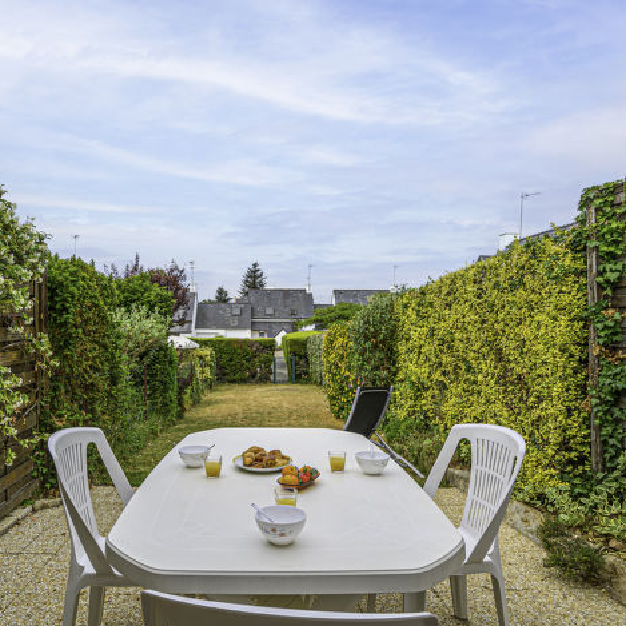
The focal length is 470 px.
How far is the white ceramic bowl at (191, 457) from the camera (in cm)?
241.4
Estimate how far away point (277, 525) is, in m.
1.501
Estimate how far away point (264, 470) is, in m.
2.325
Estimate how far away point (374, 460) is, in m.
2.283
